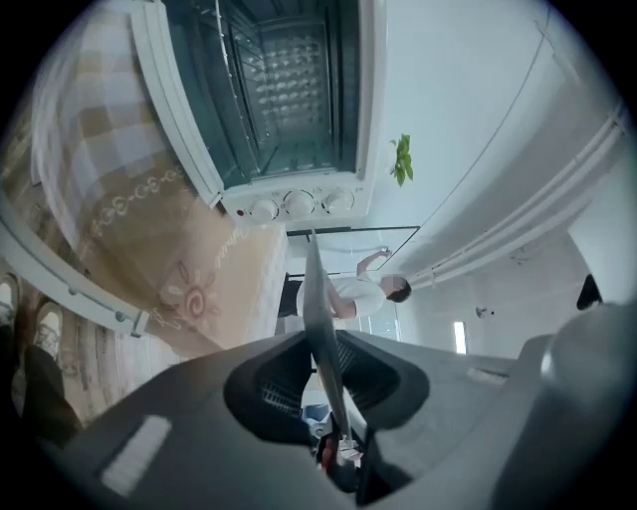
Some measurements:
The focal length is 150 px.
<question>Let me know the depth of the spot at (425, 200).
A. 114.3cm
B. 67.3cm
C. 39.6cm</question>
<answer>A. 114.3cm</answer>
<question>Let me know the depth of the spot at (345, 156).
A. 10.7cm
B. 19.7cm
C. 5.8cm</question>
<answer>B. 19.7cm</answer>
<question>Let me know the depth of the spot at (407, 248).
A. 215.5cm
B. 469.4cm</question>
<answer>A. 215.5cm</answer>
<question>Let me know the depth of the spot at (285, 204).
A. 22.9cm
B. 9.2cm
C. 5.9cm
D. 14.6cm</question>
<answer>A. 22.9cm</answer>
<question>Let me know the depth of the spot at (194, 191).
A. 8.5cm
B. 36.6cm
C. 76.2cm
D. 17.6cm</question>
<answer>D. 17.6cm</answer>
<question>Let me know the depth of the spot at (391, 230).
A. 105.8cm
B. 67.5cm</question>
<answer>A. 105.8cm</answer>
